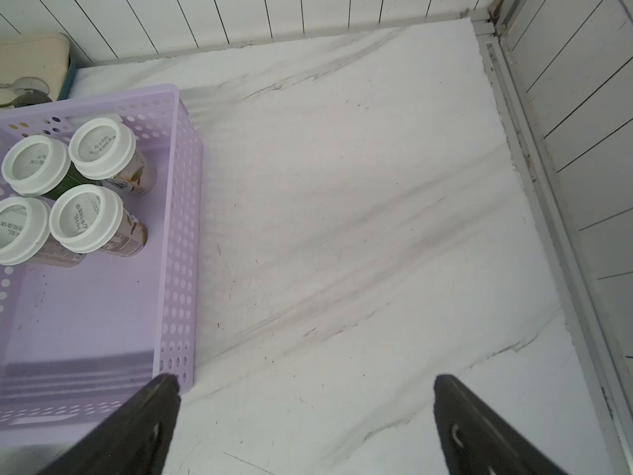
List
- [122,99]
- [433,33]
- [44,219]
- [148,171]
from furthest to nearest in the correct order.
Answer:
[433,33]
[148,171]
[122,99]
[44,219]

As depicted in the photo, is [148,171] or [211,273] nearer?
[211,273]

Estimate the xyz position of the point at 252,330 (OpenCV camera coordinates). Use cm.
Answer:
(-7.4, 9.9, 30.1)

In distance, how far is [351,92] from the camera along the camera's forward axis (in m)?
0.397

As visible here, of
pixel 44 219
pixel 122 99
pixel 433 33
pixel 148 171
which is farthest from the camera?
pixel 433 33

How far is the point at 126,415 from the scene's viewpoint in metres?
0.071

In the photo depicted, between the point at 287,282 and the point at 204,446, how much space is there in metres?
0.178

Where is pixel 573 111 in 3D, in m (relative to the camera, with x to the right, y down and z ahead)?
(0.332, -0.153, 0.359)

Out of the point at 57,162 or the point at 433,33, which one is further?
the point at 433,33

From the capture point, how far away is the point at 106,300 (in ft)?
1.043

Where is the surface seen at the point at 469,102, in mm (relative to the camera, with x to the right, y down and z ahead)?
(213, -176, 380)

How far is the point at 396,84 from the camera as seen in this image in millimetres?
396

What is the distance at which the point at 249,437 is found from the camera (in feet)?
0.885

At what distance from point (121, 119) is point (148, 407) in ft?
1.247

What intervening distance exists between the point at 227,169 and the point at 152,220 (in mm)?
118

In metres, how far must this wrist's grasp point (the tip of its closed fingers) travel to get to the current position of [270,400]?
0.220

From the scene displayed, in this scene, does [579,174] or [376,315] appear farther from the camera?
[579,174]

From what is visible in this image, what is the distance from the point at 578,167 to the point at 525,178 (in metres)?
0.070

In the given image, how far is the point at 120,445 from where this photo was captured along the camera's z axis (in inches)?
2.59

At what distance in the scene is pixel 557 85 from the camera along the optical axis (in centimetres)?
37.8

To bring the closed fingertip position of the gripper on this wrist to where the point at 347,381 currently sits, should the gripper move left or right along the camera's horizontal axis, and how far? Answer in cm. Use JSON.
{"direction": "right", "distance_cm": 3.6}

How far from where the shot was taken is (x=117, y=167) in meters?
0.294

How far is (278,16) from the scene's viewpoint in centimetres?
43.6

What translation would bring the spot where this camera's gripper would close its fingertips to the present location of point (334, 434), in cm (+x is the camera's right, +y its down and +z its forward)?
(2.1, 13.4, 17.3)

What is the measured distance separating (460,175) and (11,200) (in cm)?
52.5

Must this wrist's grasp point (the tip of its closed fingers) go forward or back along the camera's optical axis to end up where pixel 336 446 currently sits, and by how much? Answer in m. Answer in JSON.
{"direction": "forward", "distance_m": 0.170}

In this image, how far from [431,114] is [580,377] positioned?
0.322m
